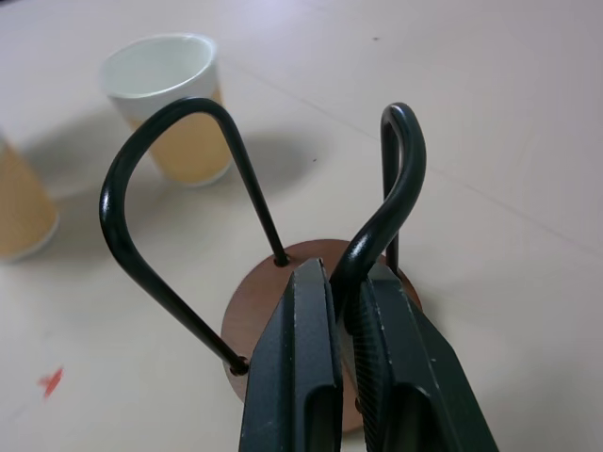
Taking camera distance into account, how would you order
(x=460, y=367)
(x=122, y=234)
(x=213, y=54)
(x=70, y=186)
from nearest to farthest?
1. (x=460, y=367)
2. (x=122, y=234)
3. (x=213, y=54)
4. (x=70, y=186)

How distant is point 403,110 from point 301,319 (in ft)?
0.191

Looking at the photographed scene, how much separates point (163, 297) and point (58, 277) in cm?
18.8

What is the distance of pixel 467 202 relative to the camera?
24.4 cm

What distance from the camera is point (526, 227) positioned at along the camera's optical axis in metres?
0.230

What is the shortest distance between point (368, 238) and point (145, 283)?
0.061 m

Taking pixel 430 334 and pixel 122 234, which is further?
pixel 122 234

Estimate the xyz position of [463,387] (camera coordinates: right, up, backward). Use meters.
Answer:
(0.027, -0.027, -0.061)

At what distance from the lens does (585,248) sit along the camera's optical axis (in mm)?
217

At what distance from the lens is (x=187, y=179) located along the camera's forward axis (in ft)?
0.887

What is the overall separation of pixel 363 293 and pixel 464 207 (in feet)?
0.637

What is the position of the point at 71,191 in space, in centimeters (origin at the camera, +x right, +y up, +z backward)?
(-18.0, 2.7, -29.4)

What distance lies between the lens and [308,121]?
317 millimetres

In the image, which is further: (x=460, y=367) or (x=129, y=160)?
(x=129, y=160)

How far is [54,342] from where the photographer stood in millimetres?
214

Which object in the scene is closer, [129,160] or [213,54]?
[129,160]

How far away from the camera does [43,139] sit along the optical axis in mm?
336

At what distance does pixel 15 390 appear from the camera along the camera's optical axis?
198 millimetres

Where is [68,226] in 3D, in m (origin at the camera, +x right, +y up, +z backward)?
(-0.170, 0.000, -0.274)

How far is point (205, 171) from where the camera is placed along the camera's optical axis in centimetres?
26.4

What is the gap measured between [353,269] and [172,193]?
0.756 feet

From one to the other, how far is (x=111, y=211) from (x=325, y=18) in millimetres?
425

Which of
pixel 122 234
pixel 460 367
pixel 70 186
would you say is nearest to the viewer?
pixel 460 367
